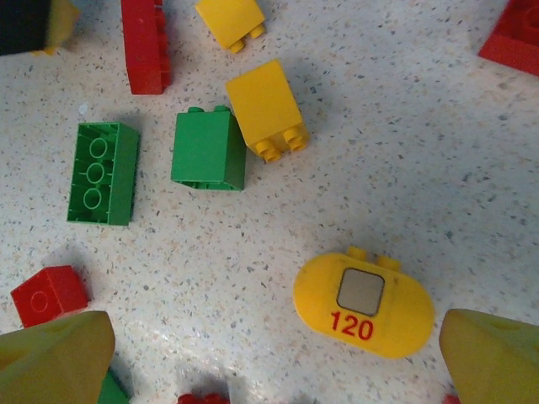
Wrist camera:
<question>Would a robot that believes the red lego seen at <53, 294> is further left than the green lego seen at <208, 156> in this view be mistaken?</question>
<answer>no</answer>
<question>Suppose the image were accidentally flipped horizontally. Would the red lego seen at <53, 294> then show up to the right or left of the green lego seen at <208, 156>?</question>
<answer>right</answer>
